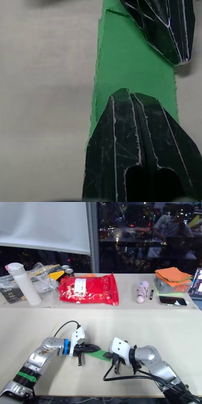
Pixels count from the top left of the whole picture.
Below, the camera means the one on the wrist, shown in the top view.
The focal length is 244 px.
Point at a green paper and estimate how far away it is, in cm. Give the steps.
Location: (130, 55)
Edges: (97, 56), (167, 61)
Size in pixels = √((167 - 97)² + (61 - 56)²) = 70 px
Actual size ≈ 3.3 cm
Distance from the camera = focal length · actual size / size in pixels = 244 · 3.3 / 70 = 11.5 cm
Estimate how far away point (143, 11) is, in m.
0.111
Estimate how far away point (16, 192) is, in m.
0.090
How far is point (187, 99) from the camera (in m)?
0.112
